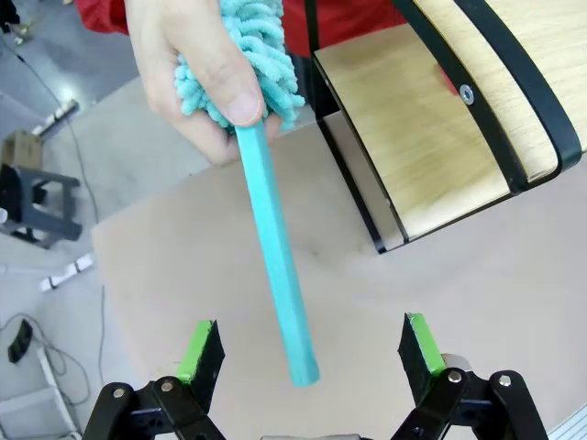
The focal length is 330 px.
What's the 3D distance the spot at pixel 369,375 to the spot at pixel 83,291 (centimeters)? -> around 150.8 centimeters
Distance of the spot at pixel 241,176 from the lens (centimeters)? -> around 45.3 centimeters
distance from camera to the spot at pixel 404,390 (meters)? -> around 0.389 meters
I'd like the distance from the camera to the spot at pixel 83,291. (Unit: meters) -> around 1.372 meters
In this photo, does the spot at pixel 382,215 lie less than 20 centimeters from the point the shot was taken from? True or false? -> false
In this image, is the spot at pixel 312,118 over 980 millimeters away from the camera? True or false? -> true
